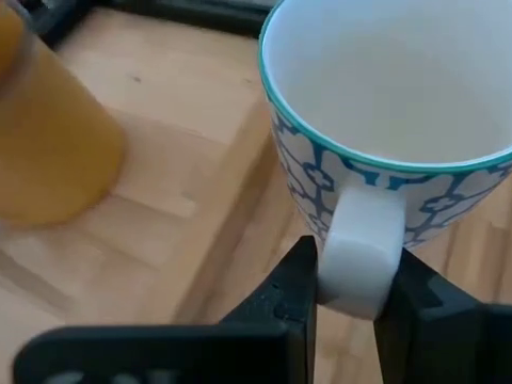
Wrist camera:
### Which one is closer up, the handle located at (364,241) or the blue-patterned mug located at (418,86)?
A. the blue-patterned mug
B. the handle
B

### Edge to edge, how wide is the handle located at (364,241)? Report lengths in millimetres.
17 mm

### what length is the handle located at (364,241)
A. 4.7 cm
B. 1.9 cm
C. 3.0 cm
C

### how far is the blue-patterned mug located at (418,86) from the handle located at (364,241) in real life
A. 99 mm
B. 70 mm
B

